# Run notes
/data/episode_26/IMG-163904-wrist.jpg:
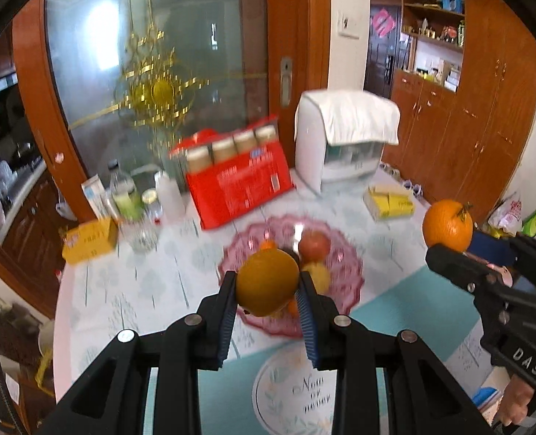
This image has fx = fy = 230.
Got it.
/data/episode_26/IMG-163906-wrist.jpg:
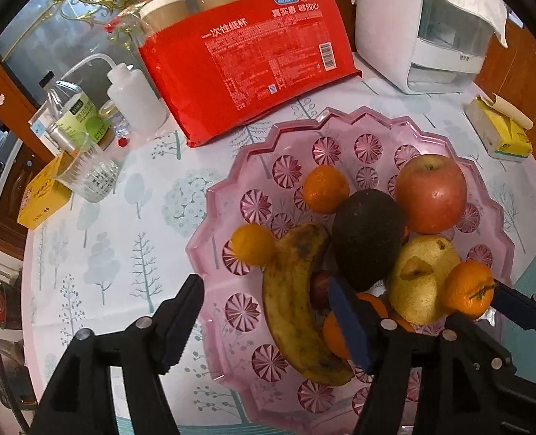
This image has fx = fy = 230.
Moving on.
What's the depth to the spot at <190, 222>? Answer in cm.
23.8
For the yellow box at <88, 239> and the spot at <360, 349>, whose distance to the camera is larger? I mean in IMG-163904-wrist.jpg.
yellow box at <88, 239>
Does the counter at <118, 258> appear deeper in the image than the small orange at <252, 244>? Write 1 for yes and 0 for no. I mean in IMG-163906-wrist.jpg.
1
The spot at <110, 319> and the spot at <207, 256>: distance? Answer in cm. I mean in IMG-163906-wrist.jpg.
18.1
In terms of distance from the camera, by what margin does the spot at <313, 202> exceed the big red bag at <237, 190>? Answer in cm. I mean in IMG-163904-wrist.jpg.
9.9
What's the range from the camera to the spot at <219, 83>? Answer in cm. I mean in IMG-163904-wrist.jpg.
53.9
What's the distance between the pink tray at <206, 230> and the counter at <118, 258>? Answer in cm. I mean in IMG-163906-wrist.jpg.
16.4
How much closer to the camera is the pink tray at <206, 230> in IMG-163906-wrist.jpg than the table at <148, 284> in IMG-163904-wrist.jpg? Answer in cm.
29.3
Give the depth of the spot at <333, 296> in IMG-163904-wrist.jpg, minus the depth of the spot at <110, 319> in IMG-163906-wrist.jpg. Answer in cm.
20.7
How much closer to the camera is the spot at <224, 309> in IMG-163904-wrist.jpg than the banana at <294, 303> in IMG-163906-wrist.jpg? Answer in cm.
5.2
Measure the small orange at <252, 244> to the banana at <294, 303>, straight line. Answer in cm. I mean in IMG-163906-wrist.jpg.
4.8
